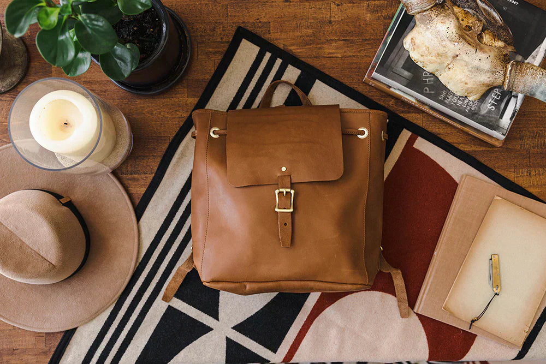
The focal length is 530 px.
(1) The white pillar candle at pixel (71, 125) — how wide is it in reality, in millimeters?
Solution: 95
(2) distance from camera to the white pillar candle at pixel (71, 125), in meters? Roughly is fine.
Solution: 0.80
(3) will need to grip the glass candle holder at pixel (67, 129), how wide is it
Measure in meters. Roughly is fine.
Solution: 0.14
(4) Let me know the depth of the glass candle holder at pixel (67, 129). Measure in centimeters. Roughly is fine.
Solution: 80
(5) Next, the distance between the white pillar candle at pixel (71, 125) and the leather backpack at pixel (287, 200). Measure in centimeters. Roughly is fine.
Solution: 35
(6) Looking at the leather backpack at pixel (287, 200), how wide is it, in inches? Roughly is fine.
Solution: 13
